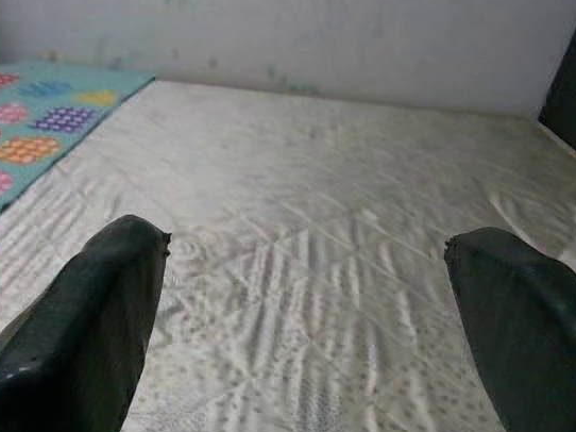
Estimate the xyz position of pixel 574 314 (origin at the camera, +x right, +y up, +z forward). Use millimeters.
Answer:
(43, -15, 67)

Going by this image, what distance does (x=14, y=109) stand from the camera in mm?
1012

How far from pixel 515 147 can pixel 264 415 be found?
3.221ft

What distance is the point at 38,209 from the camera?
27.68 inches

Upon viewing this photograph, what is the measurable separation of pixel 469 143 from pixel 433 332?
703mm

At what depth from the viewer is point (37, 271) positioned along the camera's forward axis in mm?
582

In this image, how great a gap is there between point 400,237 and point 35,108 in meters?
0.90

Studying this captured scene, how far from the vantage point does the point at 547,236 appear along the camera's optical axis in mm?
790

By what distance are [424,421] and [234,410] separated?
20.1 centimetres

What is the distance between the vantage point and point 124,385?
3.01 inches

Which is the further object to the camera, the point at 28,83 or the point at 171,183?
the point at 28,83

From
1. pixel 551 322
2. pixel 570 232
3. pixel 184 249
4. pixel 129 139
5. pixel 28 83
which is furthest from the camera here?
pixel 28 83

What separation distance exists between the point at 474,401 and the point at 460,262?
46.3 centimetres

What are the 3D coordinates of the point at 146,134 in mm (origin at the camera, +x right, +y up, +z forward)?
(-324, 185, 974)

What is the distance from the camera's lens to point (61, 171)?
809 millimetres

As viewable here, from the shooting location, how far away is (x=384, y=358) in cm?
52.0

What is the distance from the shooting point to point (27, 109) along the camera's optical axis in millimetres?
1019

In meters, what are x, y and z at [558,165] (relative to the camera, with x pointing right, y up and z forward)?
(0.642, 0.120, 1.046)

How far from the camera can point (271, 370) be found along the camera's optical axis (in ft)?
1.60

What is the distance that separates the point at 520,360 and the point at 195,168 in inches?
32.60

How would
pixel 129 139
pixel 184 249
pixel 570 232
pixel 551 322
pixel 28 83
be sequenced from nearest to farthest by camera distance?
pixel 551 322, pixel 184 249, pixel 570 232, pixel 129 139, pixel 28 83

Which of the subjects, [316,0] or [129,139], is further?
[316,0]

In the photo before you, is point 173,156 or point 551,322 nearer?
point 551,322
